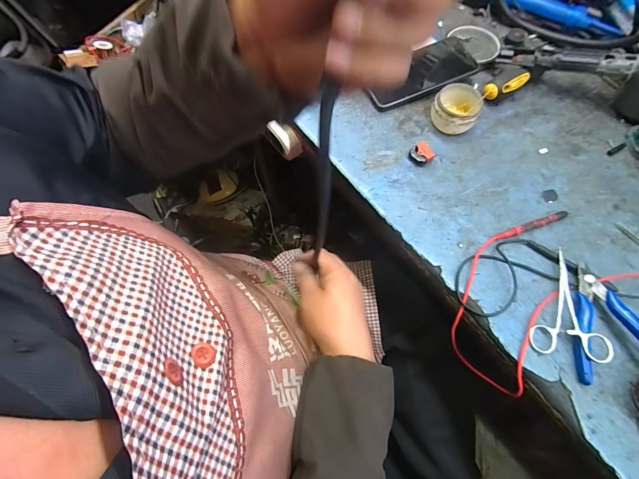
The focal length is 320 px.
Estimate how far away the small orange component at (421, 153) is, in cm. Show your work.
Edges: (410, 159), (428, 143)
Physical size ≈ 3.2 cm
Apparent size = sqrt((428 - 410)^2 + (159 - 143)^2) = 24 px
Depth = focal length * physical size / apparent size = 320 * 3.2 / 24 = 42.7 cm
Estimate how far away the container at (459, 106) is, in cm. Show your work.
Edges: (430, 107), (483, 107)
Physical size ≈ 7.2 cm
Apparent size = 483 - 430 = 53 px
Depth = focal length * physical size / apparent size = 320 * 7.2 / 53 = 43.5 cm
